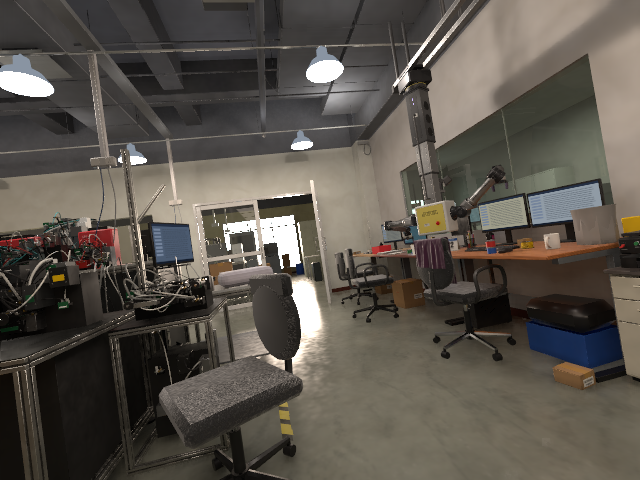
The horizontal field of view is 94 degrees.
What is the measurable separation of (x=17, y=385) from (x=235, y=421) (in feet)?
2.484

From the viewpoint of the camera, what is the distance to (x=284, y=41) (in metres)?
3.511

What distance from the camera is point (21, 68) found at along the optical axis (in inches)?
99.84

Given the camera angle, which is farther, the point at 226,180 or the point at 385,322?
the point at 226,180

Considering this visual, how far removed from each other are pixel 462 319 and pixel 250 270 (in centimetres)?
218.1

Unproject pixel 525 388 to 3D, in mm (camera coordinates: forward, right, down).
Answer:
(1703, 1171, 846)

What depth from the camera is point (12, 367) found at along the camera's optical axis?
3.342ft

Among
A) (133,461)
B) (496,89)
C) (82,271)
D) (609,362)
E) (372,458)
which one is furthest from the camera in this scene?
(496,89)

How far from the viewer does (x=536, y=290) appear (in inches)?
103.61

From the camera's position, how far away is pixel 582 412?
1432mm

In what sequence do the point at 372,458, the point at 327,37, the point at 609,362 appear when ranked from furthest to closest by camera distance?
the point at 327,37, the point at 609,362, the point at 372,458

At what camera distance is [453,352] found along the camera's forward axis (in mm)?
2339

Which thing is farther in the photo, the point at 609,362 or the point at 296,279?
the point at 296,279

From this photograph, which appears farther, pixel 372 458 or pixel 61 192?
pixel 61 192

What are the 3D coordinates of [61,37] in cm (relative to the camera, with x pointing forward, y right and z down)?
(299.0, -258.7, -202.7)

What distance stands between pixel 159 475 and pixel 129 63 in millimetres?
5321

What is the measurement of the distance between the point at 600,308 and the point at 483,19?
9.028 feet

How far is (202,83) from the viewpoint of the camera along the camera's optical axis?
4.679 metres

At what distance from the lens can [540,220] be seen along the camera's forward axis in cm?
233.1

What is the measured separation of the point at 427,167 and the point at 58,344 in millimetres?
2709

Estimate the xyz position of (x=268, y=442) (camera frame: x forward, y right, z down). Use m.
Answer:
(1.559, -0.269, 1.056)

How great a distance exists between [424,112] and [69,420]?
3.077 metres

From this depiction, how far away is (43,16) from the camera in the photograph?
2755 millimetres
